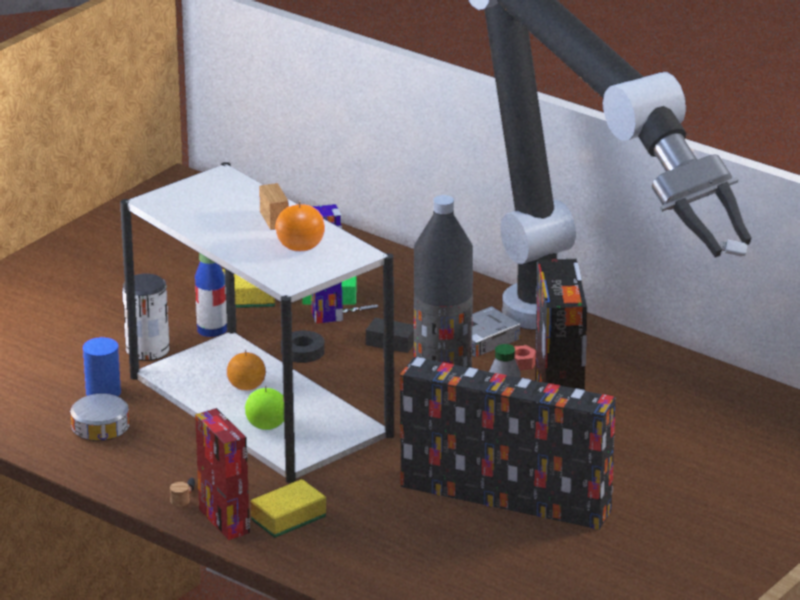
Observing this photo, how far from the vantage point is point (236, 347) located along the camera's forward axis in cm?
471.1

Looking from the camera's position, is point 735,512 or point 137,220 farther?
point 137,220

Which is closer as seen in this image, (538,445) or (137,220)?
(538,445)

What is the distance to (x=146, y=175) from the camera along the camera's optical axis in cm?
522.5

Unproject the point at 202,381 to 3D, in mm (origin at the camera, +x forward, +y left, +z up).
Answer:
(4623, 300, -124)

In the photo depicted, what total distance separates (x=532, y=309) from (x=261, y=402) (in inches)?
20.59

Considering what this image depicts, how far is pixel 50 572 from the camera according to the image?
5.346 m

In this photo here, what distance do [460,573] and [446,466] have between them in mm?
199

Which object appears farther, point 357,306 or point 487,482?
point 357,306

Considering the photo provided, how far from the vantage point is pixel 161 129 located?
5220 millimetres

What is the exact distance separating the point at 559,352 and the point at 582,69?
0.415m

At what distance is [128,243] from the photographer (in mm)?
4532

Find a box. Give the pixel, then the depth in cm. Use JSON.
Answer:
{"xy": [560, 324], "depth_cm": 442.0}

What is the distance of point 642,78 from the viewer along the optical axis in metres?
4.390

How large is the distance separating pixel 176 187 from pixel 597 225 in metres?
0.699

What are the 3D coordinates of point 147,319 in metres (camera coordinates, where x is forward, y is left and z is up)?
(4.657, 0.386, -0.030)

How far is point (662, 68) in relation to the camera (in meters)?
7.698

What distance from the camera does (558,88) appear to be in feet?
24.931
